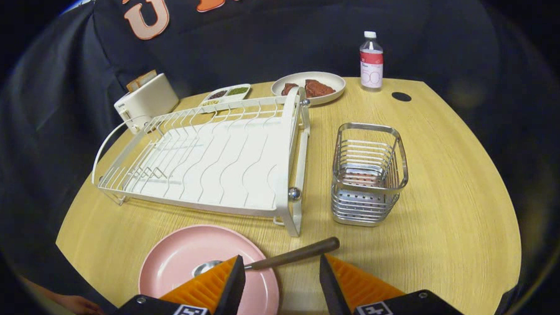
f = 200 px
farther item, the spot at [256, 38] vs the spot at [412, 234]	spot at [256, 38]
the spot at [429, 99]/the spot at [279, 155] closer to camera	spot at [279, 155]
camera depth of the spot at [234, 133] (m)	0.414
